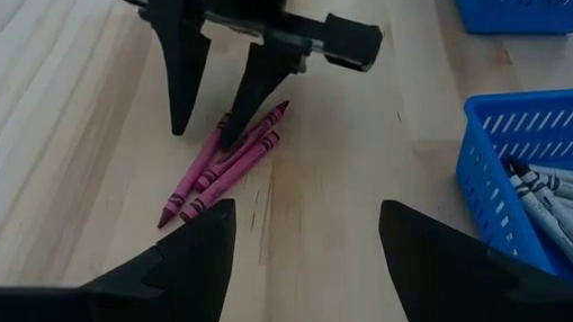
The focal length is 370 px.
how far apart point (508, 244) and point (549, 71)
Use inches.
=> Estimated: 7.3 in.
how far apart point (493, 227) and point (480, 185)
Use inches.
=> Estimated: 0.9 in.
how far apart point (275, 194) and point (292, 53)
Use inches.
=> Estimated: 3.3 in.
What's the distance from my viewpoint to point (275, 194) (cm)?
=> Looks like 22.8 cm.
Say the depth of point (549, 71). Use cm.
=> Roughly 28.6 cm.
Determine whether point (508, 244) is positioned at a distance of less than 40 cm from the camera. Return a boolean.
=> true
